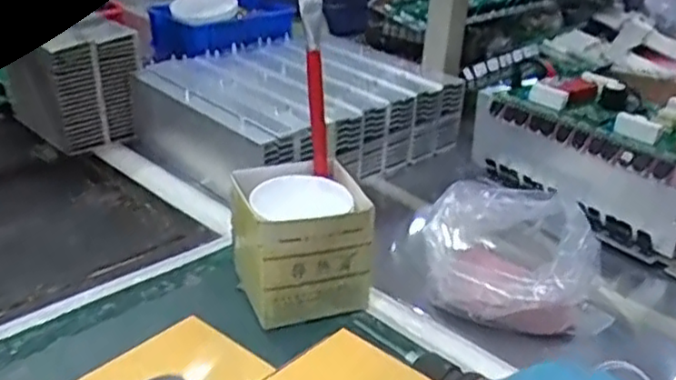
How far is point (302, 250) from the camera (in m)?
0.604
